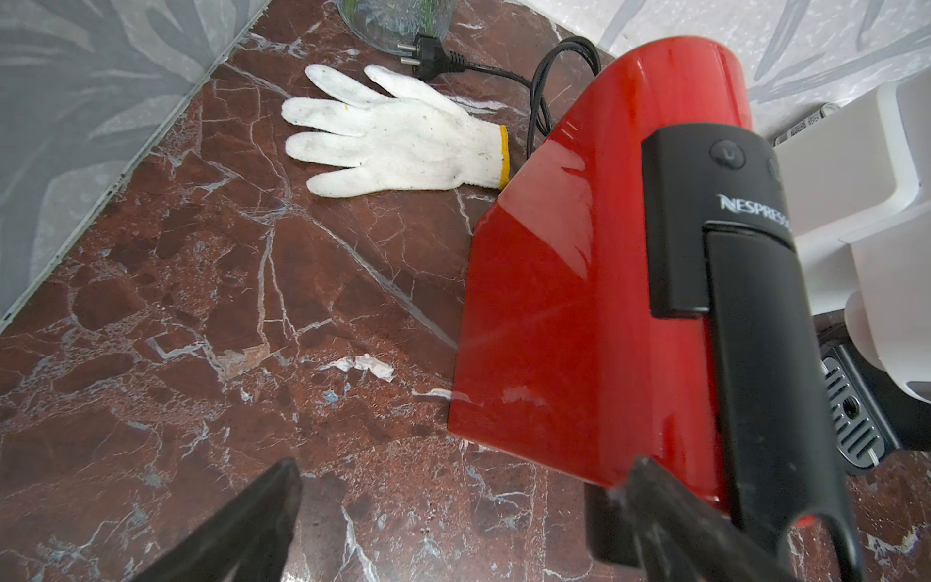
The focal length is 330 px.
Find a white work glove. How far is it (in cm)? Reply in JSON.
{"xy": [409, 142], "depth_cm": 31.2}
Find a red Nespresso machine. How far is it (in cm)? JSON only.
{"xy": [638, 348], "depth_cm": 11.2}
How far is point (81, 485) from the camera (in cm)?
19.5
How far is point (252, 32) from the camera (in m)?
0.31
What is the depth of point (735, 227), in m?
0.11
